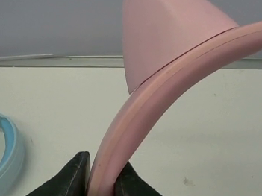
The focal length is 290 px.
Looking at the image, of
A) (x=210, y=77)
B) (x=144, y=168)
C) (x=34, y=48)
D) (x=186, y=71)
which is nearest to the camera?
(x=186, y=71)

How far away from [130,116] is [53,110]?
20.08 inches

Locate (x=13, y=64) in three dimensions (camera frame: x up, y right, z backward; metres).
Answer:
(0.079, -0.278, -0.679)

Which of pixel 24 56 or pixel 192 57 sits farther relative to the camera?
pixel 24 56

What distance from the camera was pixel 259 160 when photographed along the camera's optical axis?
508mm

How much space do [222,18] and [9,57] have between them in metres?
0.664

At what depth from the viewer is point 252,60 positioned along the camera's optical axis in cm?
66.1

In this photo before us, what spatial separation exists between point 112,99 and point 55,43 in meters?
0.190

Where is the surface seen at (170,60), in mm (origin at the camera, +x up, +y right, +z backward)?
(13, 14, -105)

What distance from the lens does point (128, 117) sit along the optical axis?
0.331ft

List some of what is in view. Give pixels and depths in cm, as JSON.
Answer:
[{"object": "pink cat-eared headband", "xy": [190, 53], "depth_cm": 10.2}]

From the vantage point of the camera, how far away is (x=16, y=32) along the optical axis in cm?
63.3

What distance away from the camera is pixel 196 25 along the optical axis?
0.107 metres

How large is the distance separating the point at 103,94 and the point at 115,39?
0.125 metres

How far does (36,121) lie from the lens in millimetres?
571

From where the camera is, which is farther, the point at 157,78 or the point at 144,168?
the point at 144,168

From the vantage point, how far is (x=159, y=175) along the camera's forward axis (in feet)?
1.620

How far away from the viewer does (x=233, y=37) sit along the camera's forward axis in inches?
4.04
